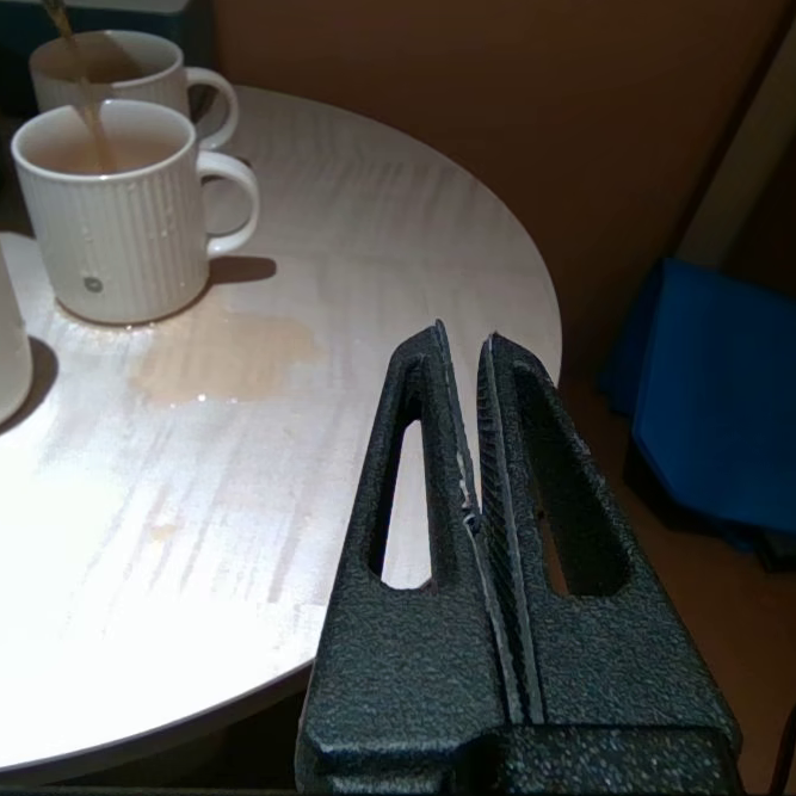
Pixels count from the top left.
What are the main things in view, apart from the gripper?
White mugs, spilled liquid, a round table, a blue item
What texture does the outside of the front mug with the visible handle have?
Vertical ribs
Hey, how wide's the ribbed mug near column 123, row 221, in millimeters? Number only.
118
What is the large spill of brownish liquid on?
The round table
